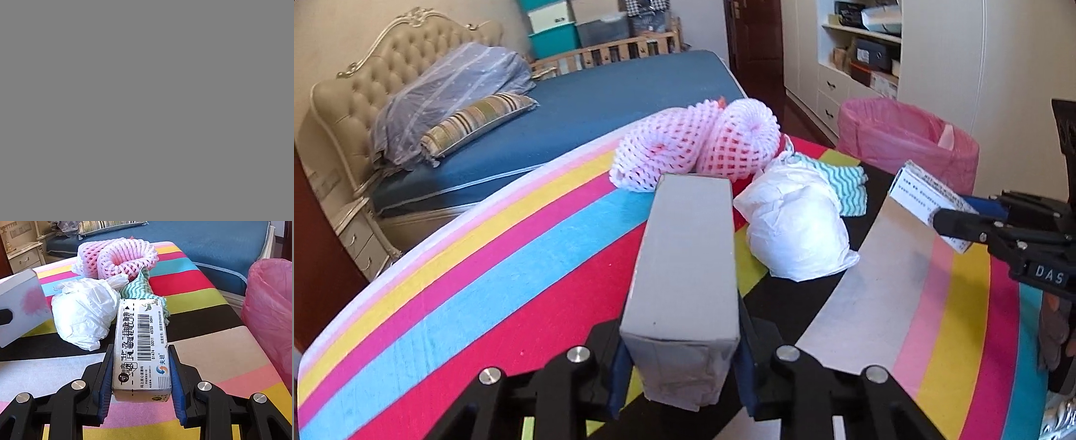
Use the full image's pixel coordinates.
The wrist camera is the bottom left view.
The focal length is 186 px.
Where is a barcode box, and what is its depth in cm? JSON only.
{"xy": [142, 347], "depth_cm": 11.4}
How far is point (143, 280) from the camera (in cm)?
23.6
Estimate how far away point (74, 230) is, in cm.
153.5
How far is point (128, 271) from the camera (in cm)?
25.0
